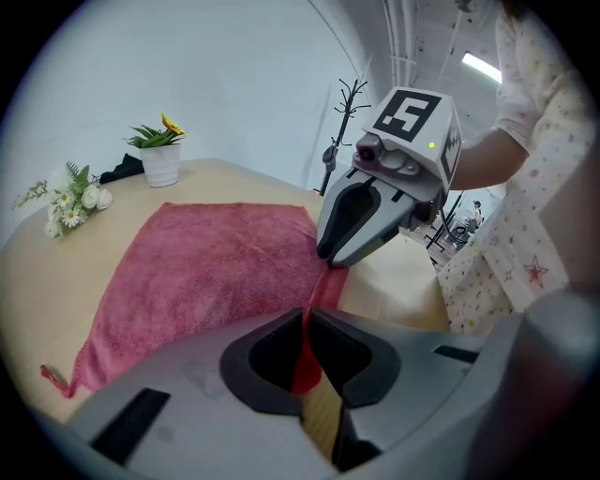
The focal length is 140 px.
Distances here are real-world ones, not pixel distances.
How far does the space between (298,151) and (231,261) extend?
1.35 m

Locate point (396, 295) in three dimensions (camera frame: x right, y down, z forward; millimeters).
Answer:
(117, 70, 153)

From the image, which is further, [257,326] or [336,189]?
[336,189]

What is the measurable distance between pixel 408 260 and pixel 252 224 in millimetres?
283

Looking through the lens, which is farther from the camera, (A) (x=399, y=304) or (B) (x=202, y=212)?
(B) (x=202, y=212)

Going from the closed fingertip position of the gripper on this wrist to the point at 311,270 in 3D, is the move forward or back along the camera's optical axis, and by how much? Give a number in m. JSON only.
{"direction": "forward", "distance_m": 0.047}

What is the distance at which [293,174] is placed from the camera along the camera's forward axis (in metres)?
1.33

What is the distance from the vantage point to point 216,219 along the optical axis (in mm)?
191

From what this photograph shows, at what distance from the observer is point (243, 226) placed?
19.5 centimetres

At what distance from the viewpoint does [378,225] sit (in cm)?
11.8

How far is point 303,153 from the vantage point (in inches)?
49.59

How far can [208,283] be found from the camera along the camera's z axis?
4.61 inches

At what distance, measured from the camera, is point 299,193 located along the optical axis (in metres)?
0.39

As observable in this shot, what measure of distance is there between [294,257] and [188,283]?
4.57 inches

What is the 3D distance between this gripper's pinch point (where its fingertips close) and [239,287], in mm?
70

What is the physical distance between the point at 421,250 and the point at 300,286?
326 millimetres

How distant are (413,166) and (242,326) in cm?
17.5

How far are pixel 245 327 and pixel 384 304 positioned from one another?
0.14 metres

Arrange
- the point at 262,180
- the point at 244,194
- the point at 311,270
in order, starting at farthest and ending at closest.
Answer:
the point at 262,180 → the point at 244,194 → the point at 311,270

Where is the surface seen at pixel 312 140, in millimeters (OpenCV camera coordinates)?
(99, -1013, 1261)

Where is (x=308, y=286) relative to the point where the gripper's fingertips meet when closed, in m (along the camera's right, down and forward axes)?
(-0.002, -0.005, 0.034)

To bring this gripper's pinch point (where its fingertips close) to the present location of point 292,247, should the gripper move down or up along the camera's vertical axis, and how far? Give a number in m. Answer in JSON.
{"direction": "up", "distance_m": 0.043}

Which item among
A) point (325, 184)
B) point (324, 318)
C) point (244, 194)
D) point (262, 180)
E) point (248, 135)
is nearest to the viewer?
point (324, 318)

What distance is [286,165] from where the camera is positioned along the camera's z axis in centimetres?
116.9

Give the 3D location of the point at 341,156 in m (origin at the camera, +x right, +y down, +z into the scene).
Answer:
(0.517, -1.119, 1.693)

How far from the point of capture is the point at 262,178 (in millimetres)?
444

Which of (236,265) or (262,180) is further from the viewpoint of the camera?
(262,180)
